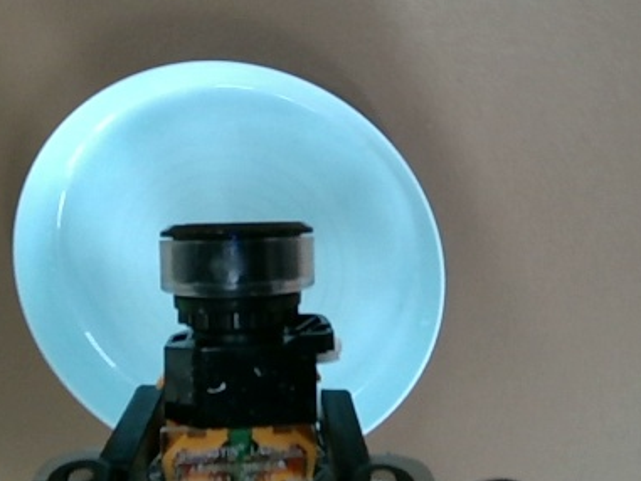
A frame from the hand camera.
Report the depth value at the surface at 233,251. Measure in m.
0.138 m
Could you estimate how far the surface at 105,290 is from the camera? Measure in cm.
29.5 cm
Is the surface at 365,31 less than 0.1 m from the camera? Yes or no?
no
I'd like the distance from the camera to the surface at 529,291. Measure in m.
0.284 m
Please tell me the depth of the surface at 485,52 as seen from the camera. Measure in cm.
25.1 cm
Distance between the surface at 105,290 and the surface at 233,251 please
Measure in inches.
7.0 in
